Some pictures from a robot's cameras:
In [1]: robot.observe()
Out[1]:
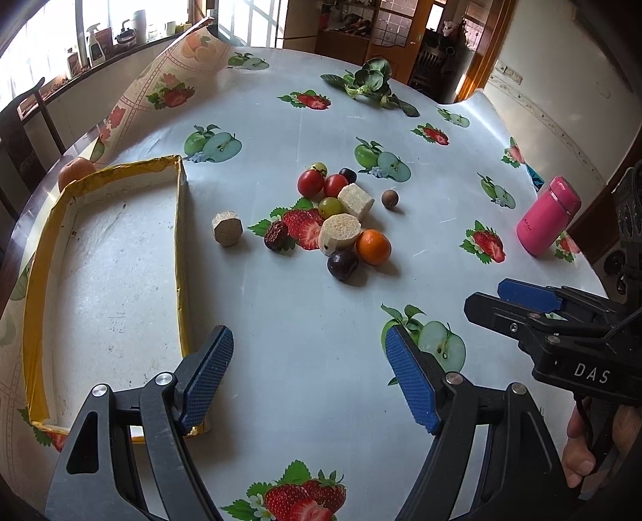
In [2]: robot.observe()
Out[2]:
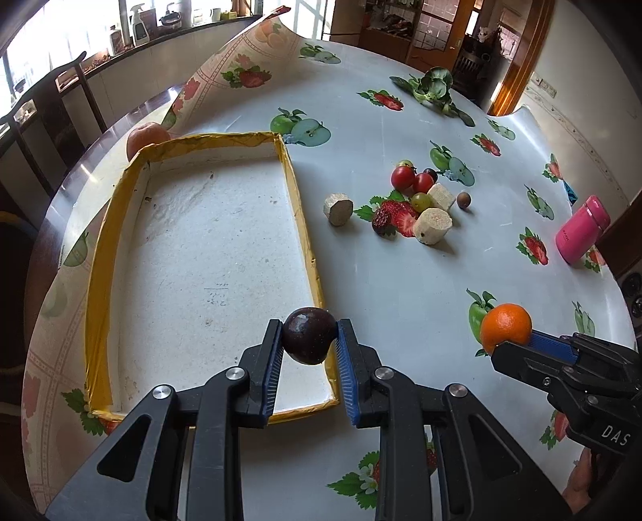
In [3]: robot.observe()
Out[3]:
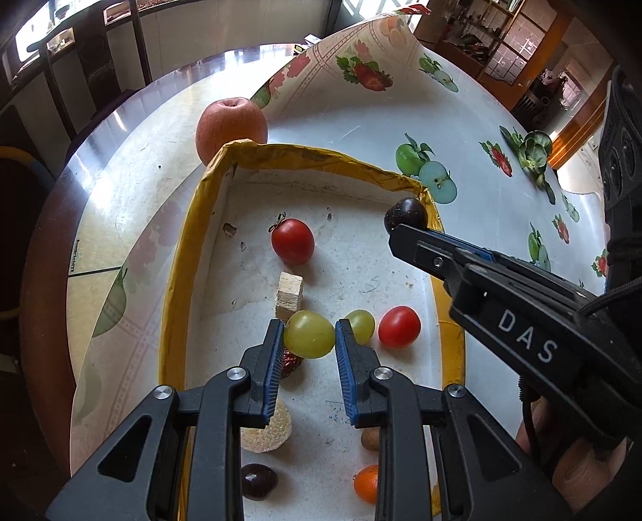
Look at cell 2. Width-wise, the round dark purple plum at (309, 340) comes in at 2.5 centimetres.
